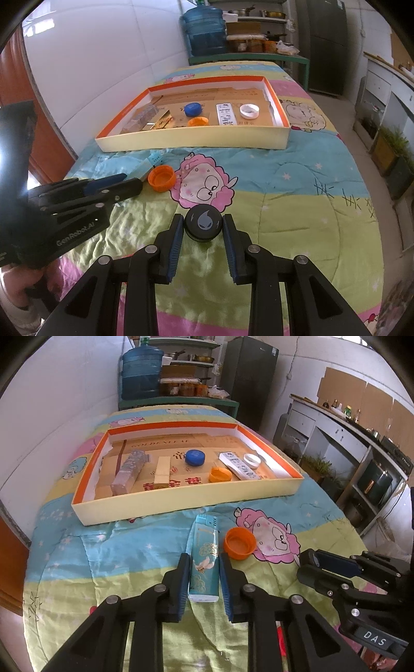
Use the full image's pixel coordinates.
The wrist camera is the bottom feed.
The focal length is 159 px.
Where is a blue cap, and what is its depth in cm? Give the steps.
Location: (195, 457)
Opposite edges: (184, 457), (205, 457)
Span in pixels = 205 − 184 = 21 px
True span ≈ 3.0 cm
Depth = focal length × true span / span in pixels = 159 × 3.0 / 21 = 22.7 cm
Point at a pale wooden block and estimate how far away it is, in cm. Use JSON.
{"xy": [162, 470], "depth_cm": 18.1}
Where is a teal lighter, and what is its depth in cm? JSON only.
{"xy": [204, 563], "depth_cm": 11.4}
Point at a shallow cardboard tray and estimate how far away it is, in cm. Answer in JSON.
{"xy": [186, 501], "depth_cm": 16.1}
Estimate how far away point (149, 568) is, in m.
0.12
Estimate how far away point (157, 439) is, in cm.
28.3
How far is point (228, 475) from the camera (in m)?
0.21
